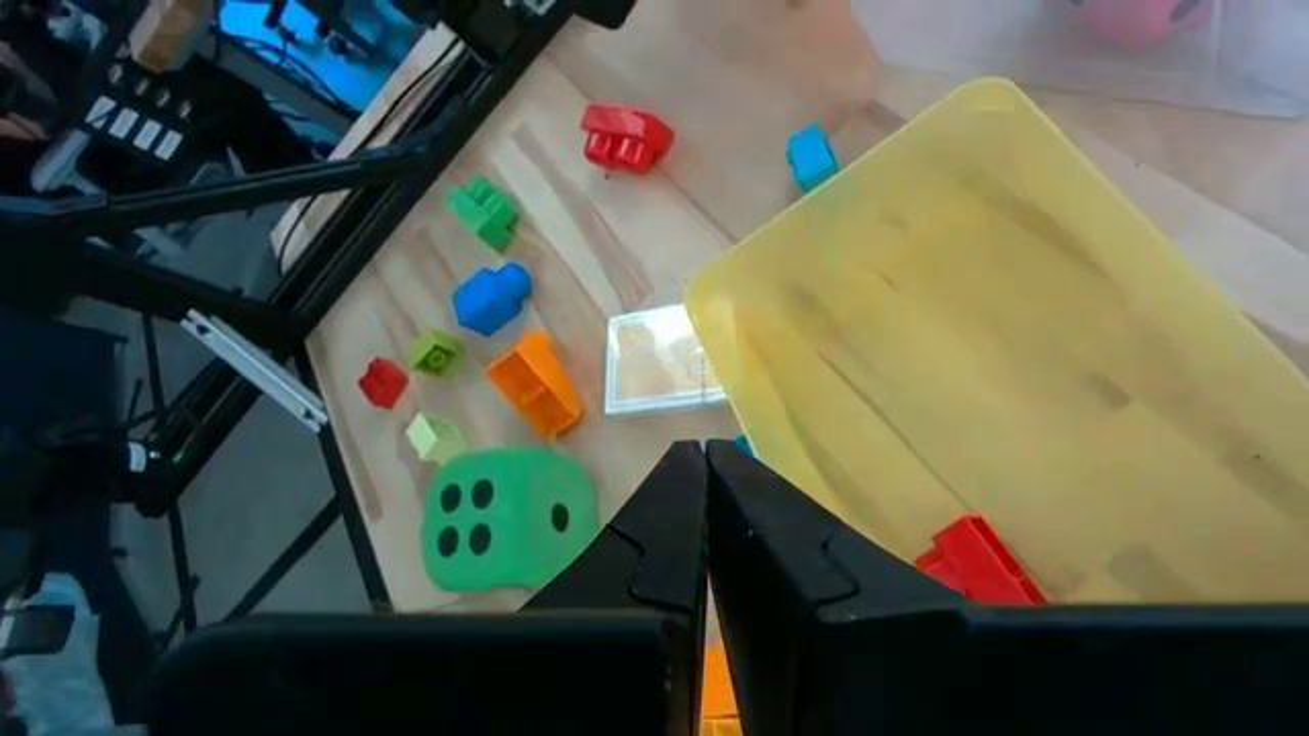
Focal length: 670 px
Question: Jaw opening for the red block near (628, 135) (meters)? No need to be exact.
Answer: 0.04 m

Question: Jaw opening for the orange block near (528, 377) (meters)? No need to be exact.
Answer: 0.04 m

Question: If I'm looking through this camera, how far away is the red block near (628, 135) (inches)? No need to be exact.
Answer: 19 in

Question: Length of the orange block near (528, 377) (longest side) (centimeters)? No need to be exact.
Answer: 6 cm

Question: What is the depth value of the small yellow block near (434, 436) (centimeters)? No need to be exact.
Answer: 50 cm

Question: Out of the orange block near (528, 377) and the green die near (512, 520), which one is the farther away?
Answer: The orange block

